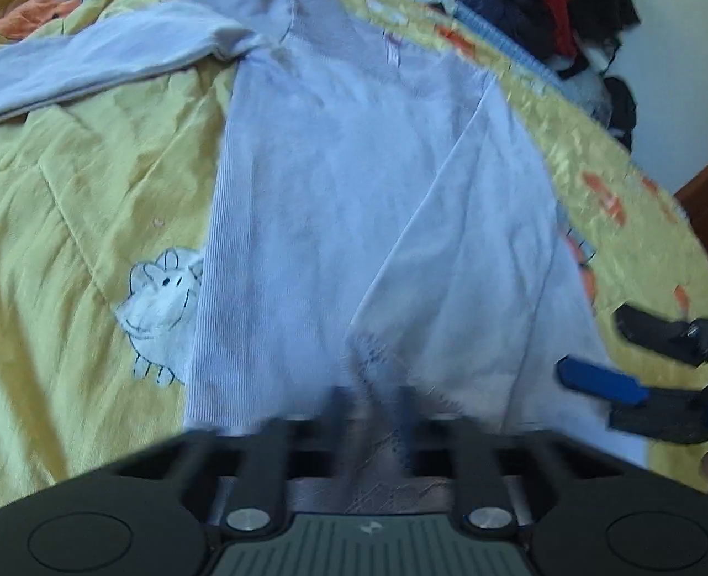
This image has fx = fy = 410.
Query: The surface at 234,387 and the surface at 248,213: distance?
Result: As the crow flies, the surface at 234,387 to the surface at 248,213 is 8.2 centimetres.
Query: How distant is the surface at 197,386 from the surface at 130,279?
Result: The surface at 197,386 lies at a distance from the surface at 130,279 of about 5.3 centimetres.
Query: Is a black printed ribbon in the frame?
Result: no
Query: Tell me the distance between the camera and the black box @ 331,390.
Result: No black box in view, so I can't say.
